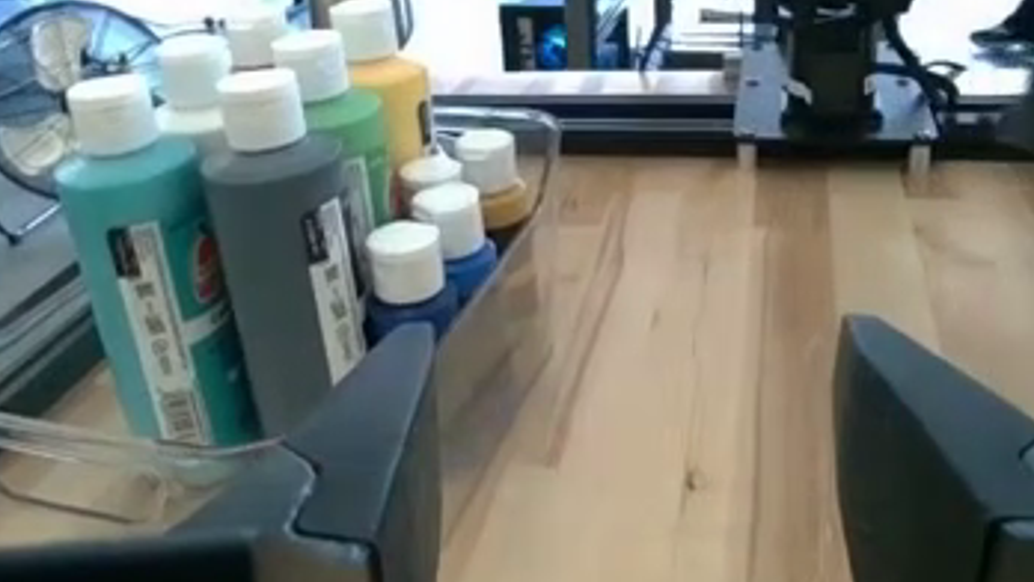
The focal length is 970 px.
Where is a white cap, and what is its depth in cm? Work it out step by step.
Pixel: (405, 244)
Endpoints: (399, 221), (411, 303)
Apparent span = √((411 − 399)² + (303 − 221)²) = 83 px
Real span ≈ 3.1 cm
Distance = focal length × real span / apparent span = 970 × 3.1 / 83 = 36.2 cm
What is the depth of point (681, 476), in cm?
37.4
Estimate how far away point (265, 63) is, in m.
0.39
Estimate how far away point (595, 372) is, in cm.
44.1
